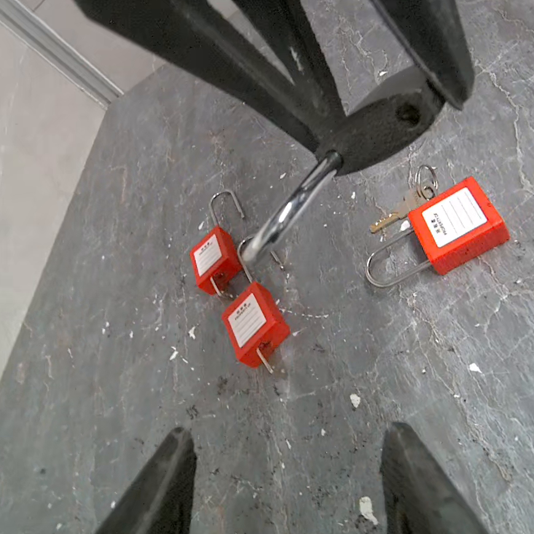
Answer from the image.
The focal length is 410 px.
How wide is the lock located at (458,226) from the gripper's point of view?
a) 0.058 metres
b) 0.041 metres
c) 0.029 metres
d) 0.081 metres
b) 0.041 metres
Guess the length of the lock located at (458,226).
a) 0.091 metres
b) 0.044 metres
a) 0.091 metres
I'd like the distance from the camera to the lock located at (458,226).
a) 0.242 metres
b) 0.391 metres
a) 0.242 metres
